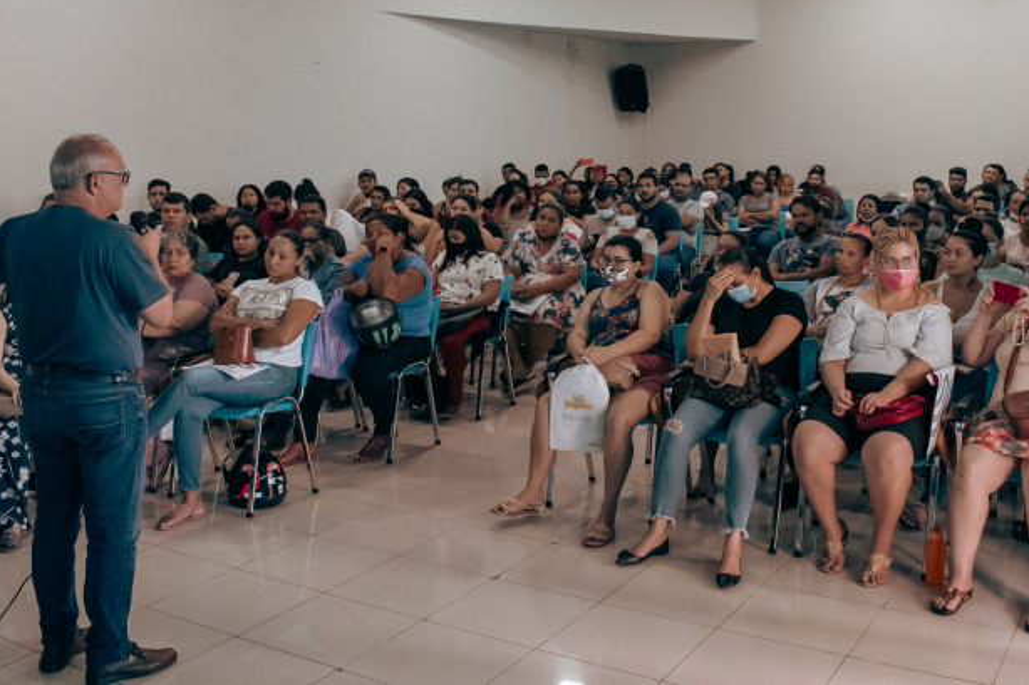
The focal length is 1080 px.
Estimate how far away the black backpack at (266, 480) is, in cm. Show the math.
Opposite edges: (262, 446), (262, 509)
Real size ≈ 28.1 cm
Size in pixels = 509 - 446 = 63 px
Distance = focal length × real size / size in pixels = 1080 × 28.1 / 63 = 481.7 cm
